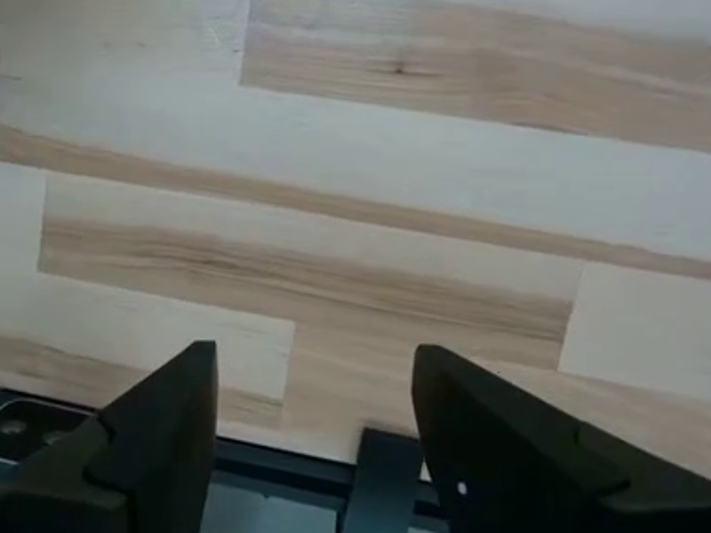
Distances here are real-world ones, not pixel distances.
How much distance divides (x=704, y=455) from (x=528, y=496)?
21.1 cm

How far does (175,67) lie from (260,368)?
4.88 inches

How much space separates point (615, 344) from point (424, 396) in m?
0.163

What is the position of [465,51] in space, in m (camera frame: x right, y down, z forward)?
(0.039, -0.078, 0.227)

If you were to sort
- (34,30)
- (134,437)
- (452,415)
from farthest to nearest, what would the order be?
(34,30), (452,415), (134,437)

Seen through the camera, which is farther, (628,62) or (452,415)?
(628,62)

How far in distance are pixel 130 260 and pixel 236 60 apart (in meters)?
0.090

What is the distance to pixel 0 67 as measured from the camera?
0.743 feet

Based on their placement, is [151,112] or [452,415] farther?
[151,112]

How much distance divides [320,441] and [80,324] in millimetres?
111

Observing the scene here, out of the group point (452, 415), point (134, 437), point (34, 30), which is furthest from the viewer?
point (34, 30)

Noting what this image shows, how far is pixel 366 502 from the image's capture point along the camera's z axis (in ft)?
0.788

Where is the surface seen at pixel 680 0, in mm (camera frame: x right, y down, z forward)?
(110, -91, 226)

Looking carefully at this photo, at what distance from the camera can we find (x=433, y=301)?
24.0 centimetres

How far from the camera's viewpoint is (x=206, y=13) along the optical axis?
0.737 feet

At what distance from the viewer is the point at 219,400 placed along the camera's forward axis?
0.245m

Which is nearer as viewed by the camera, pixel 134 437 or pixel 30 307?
pixel 134 437

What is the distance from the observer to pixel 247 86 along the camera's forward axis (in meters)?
0.229

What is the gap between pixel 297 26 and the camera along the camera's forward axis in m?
0.226

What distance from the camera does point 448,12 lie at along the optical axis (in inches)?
8.88

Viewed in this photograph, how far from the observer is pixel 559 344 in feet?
0.795

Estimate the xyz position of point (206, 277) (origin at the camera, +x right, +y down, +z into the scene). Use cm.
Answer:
(-6.0, 0.5, 23.8)

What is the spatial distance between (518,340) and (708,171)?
0.288 feet
